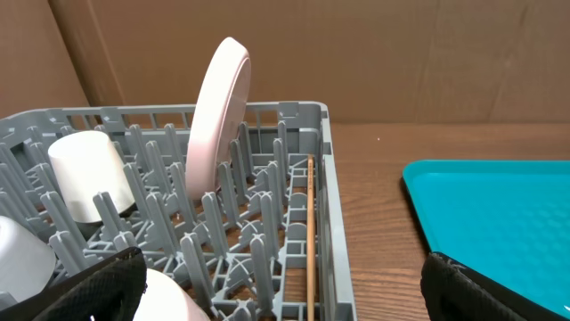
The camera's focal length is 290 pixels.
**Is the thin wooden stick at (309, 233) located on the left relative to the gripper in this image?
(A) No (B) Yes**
A

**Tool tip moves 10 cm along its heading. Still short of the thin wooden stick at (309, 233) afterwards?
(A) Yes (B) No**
A

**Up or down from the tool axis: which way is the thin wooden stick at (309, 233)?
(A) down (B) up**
A

